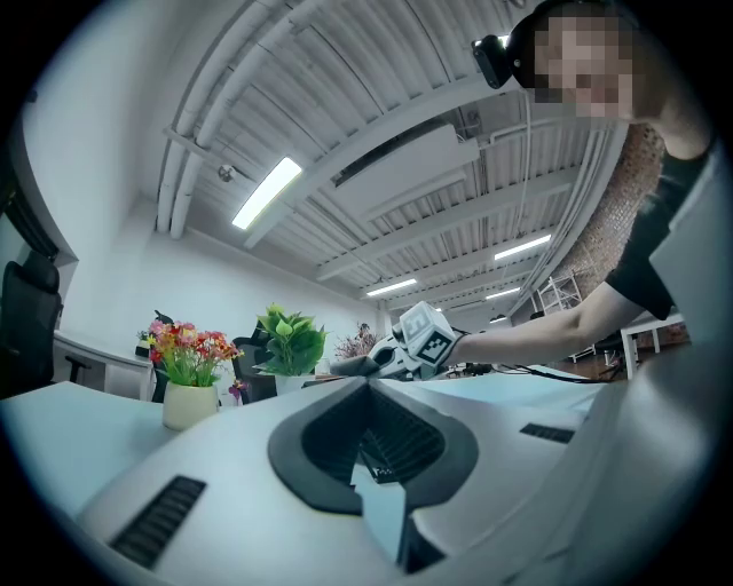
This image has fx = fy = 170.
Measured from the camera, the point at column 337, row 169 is 182.4 cm away.
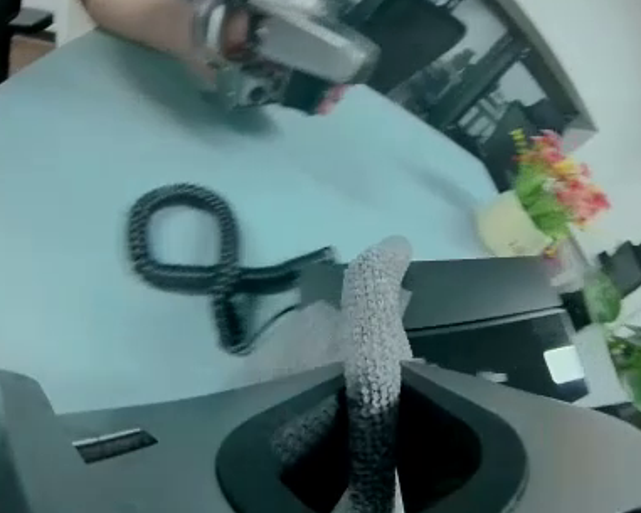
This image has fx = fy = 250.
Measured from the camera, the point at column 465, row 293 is 15.1 cm away.
